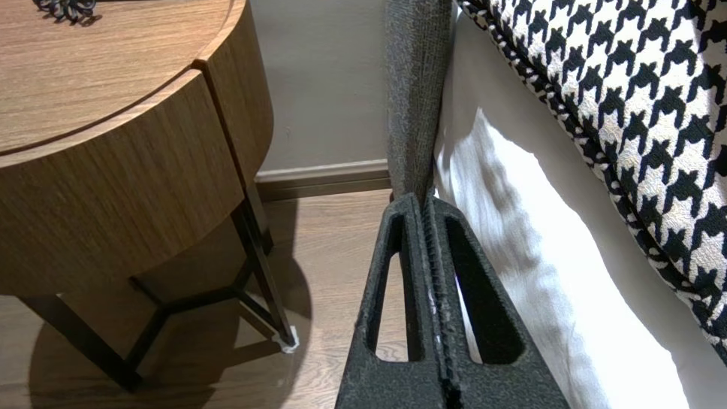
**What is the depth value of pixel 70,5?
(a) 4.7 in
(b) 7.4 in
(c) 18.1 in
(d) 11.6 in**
(c)

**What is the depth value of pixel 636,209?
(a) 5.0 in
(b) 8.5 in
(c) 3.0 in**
(b)

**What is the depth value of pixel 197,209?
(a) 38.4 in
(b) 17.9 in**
(b)

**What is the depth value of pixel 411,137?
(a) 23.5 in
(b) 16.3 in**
(a)

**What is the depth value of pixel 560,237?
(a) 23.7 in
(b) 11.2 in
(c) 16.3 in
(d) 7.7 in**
(b)

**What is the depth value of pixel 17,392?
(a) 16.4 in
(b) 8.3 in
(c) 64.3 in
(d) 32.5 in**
(d)

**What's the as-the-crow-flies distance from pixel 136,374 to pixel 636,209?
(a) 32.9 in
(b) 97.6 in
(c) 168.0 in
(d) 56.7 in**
(a)

